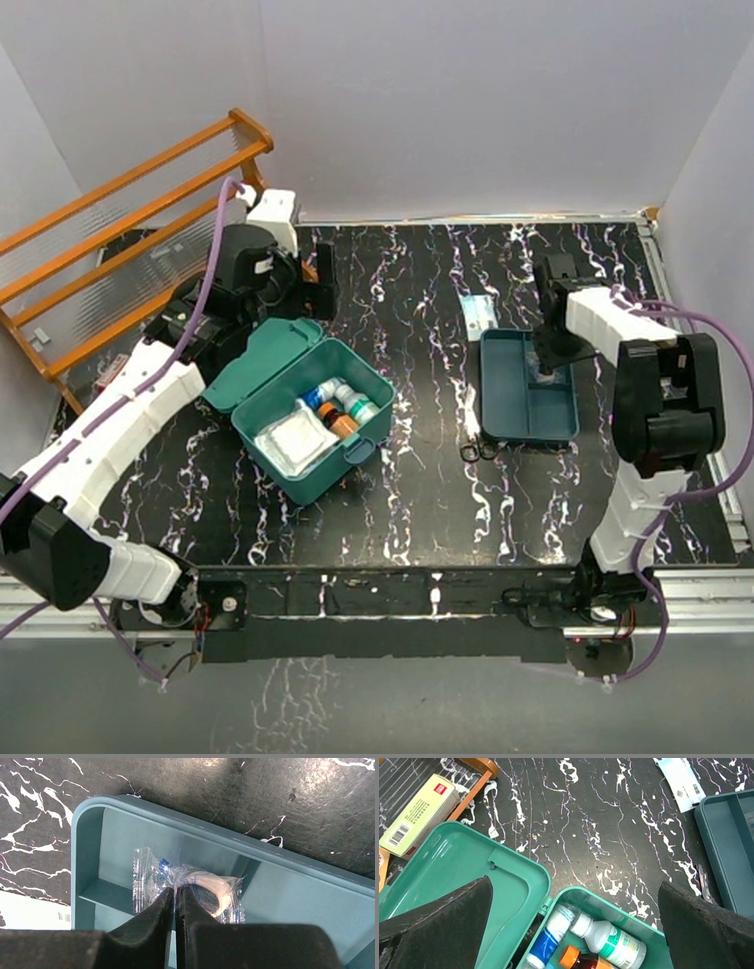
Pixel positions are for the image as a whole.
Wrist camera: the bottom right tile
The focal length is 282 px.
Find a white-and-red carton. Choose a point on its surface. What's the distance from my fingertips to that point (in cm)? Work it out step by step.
Where the fingertips would meet: at (573, 886), depth ≈ 14.9 cm
White-and-red carton: at (420, 813), depth ≈ 34.9 cm
Ahead = object depth - fingertip depth = 34.9 - 14.9 = 20.0 cm
Right of the fingertips ≈ -19.3 cm
Down from the fingertips ≈ -6.5 cm
Total distance = √(ahead² + right² + down²) = √(20.0² + (-19.3)² + (-6.5)²) = 28.5 cm
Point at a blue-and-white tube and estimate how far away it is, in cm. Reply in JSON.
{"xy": [549, 937], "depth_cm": 35.8}
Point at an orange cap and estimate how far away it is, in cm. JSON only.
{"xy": [569, 957], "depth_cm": 35.5}
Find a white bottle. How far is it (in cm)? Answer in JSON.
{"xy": [614, 942], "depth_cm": 35.9}
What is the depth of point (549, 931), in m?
0.361
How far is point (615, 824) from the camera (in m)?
0.451
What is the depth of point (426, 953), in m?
0.086
